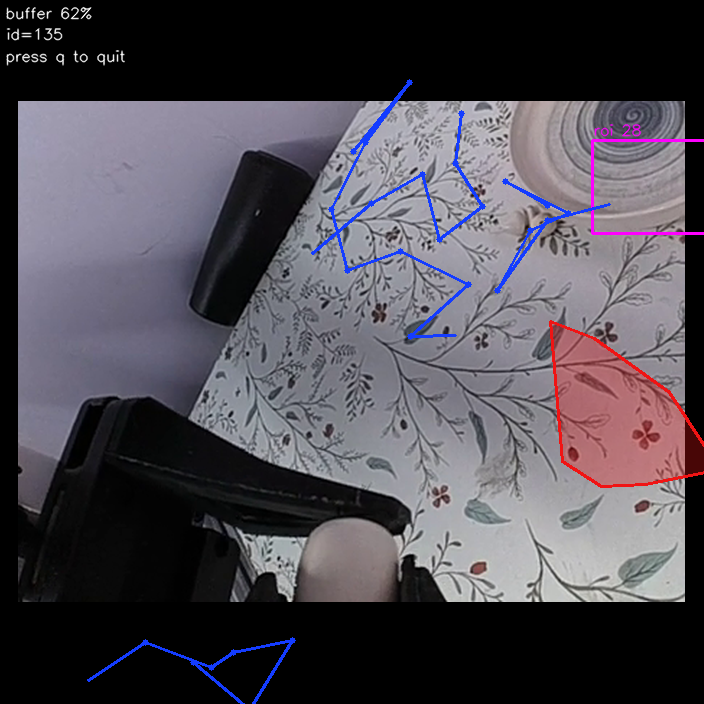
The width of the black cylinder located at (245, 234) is 0.078 metres.
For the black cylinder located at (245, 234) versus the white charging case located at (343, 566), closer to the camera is the white charging case.
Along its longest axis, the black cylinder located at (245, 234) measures 0.213 metres.
